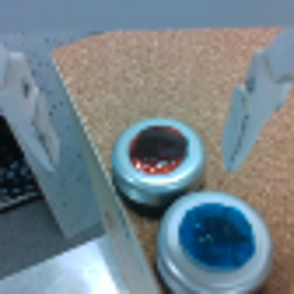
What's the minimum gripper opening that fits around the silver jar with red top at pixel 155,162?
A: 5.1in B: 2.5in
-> B
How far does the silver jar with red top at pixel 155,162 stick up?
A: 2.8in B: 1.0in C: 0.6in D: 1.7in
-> D
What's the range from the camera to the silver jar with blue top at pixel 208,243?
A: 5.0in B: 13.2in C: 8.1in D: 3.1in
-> C
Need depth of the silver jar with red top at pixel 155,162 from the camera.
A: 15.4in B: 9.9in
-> B
